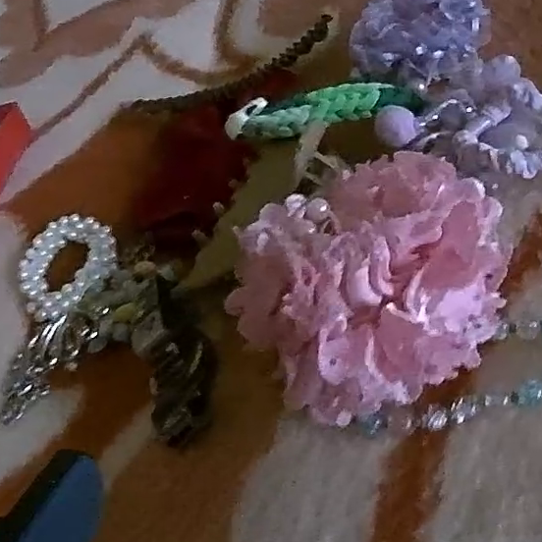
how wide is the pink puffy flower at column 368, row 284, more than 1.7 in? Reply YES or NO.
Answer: YES
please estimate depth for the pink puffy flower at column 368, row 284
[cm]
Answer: 16.5 cm
